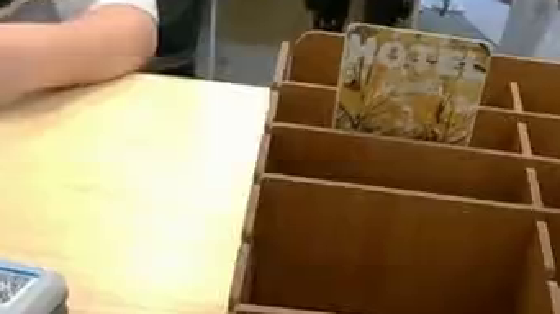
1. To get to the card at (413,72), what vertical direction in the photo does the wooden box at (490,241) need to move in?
up
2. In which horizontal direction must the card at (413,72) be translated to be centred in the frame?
left
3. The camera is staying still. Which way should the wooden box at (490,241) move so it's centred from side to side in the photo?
left
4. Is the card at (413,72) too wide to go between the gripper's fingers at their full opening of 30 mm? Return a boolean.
True
